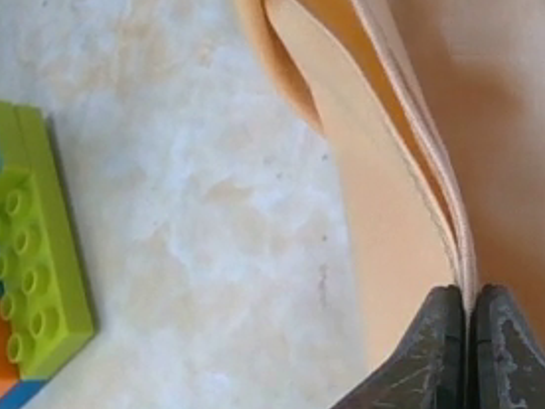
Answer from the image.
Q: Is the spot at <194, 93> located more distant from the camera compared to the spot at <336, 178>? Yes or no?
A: Yes
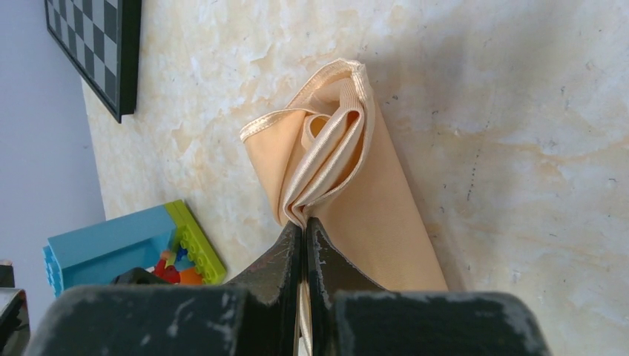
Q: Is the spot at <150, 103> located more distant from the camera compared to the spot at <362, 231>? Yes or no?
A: Yes
